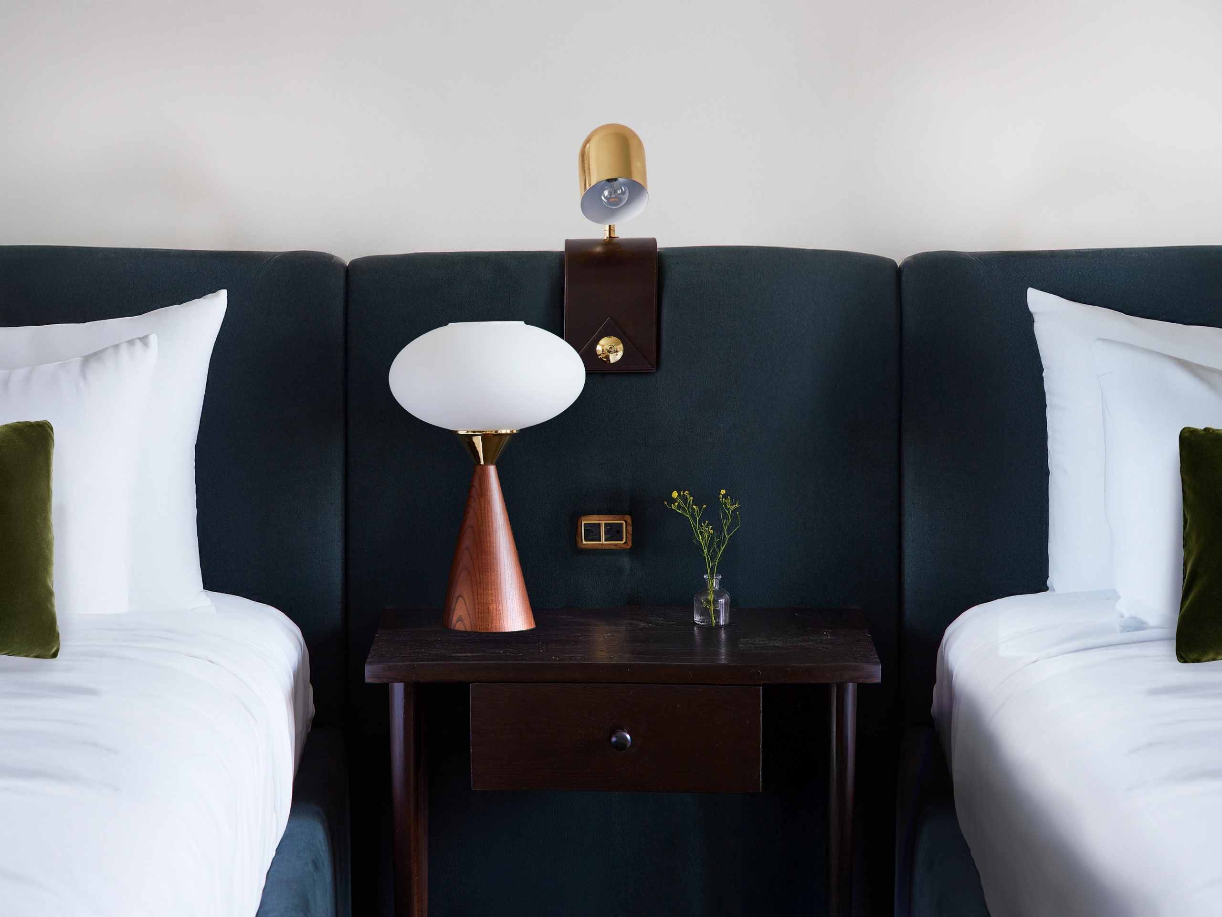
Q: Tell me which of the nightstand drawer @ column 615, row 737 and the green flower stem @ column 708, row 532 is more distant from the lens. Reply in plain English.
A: Between the nightstand drawer @ column 615, row 737 and the green flower stem @ column 708, row 532, the more distant from the lens is the green flower stem.
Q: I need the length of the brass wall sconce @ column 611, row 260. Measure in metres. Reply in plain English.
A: The maximum extent of the brass wall sconce @ column 611, row 260 is roughly 0.4 m.
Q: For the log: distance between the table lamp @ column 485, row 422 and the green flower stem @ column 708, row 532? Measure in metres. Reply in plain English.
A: The table lamp @ column 485, row 422 and the green flower stem @ column 708, row 532 sit about 0.5 m from each other.
